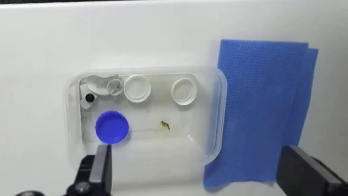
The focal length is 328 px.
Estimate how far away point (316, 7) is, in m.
0.386
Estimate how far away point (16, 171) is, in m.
0.381
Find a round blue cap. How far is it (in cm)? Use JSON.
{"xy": [112, 128], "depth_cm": 37.7}
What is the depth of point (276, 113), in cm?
41.1
